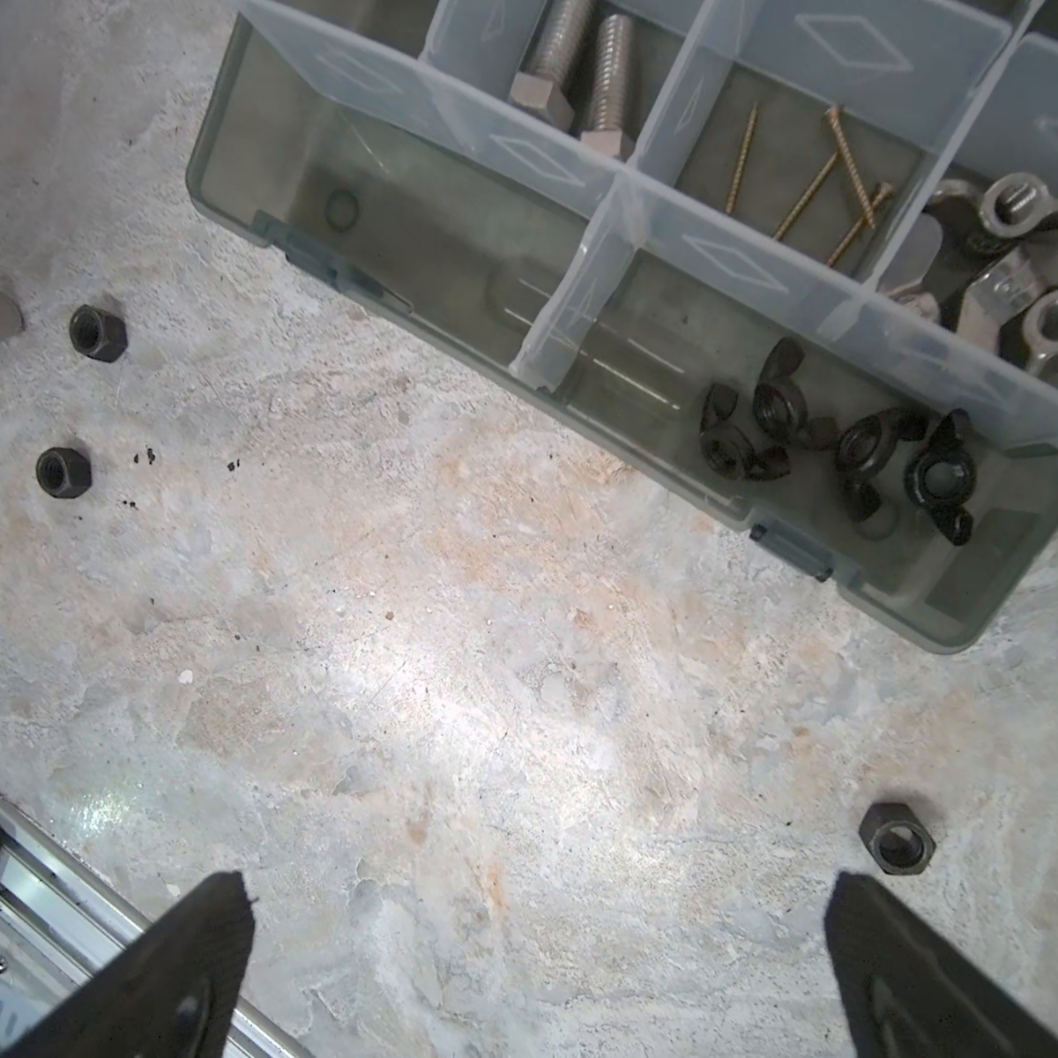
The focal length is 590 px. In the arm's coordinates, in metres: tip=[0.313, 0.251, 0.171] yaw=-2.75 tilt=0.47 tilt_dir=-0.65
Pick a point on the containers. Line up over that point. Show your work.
Containers: pixel (450, 239)
Going straight down, the gripper lands at: (622, 674)
Offset right in the image ≈ -0.069 m
Offset up in the image ≈ 0.166 m
Image right, in the arm's axes = (cos(yaw), sin(yaw)) = (cos(-2.75), sin(-2.75)) = (-0.924, -0.382)
Image up, in the arm's axes = (-sin(yaw), cos(yaw)) = (0.382, -0.924)
Move = offset right · image right + offset up · image up = -0.069 · (-0.924, -0.382) + 0.166 · (0.382, -0.924) = (0.127, -0.127) m
Goal = tip + move = (0.313, 0.251) + (0.127, -0.127) = (0.440, 0.124) m
Distance to move = √(0.127² + (-0.127)²) = 0.180 m
Lined up to begin with (within 0.02 m)? 0.180 ≥ 0.02, so no
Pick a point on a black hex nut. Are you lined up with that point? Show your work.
Black hex nut: pixel (897, 836)
Going straight down, the gripper lands at: (622, 674)
Offset right in the image ≈ 0.104 m
Offset up in the image ≈ -0.050 m
Image right, in the arm's axes = (cos(yaw), sin(yaw)) = (cos(-2.75), sin(-2.75)) = (-0.924, -0.382)
Image up, in the arm's axes = (-sin(yaw), cos(yaw)) = (0.382, -0.924)
Move = offset right · image right + offset up · image up = 0.104 · (-0.924, -0.382) + (-0.050) · (0.382, -0.924) = (-0.115, 0.006) m
Goal = tip + move = (0.313, 0.251) + (-0.115, 0.006) = (0.198, 0.257) m
Distance to move = √((-0.115)² + 0.006²) = 0.115 m
Lined up (within 0.02 m)? 0.115 ≥ 0.02, so no
